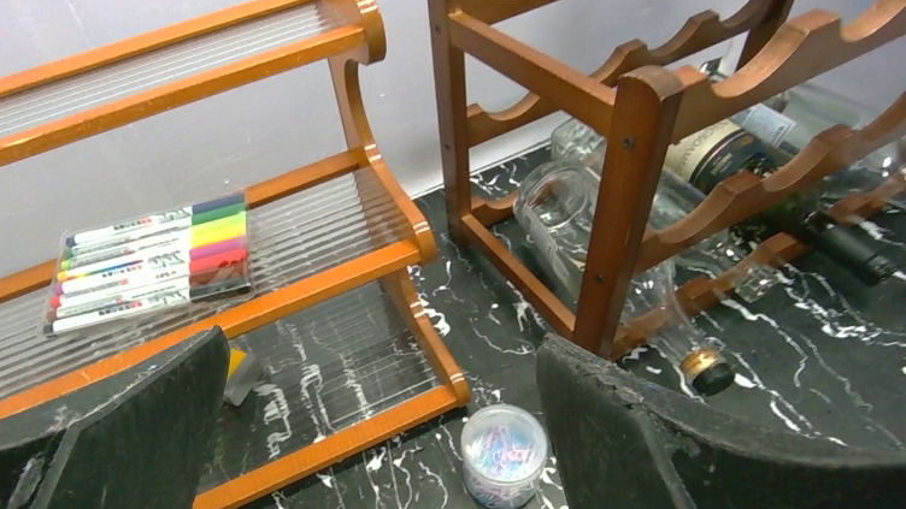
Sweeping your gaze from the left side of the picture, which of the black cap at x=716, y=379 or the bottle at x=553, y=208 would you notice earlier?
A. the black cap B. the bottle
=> B
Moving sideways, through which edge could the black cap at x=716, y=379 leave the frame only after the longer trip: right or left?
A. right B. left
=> B
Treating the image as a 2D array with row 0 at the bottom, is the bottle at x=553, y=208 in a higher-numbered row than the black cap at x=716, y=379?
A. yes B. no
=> A
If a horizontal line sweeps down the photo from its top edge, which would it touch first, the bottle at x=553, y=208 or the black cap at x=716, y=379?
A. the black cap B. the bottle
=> B
